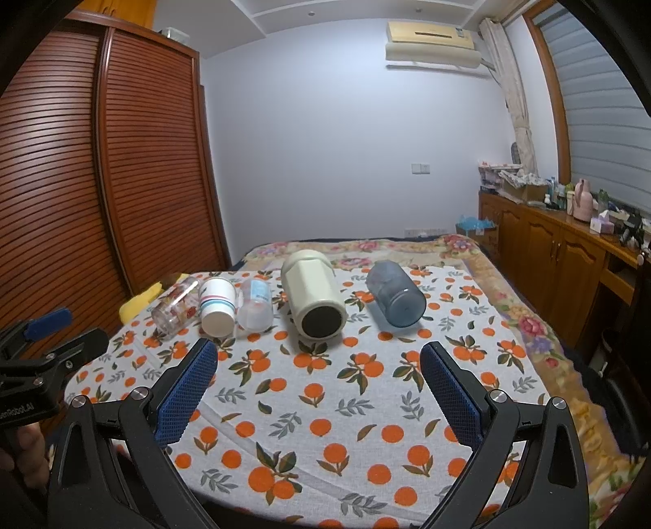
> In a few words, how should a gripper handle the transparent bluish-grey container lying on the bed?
Grip its sides gently.
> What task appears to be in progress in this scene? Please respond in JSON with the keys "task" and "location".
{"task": "handling cups and bottles with grippers", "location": "bed"}
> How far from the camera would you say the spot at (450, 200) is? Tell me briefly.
80.6 inches or so.
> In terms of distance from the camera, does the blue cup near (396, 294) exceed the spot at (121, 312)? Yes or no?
No
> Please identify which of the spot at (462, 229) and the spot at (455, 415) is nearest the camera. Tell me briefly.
The spot at (455, 415).
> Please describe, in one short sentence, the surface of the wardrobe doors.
The wardrobe doors have horizontal louvred slats.
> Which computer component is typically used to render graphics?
The graphics processing unit (GPU)
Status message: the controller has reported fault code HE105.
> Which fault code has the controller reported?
HE105
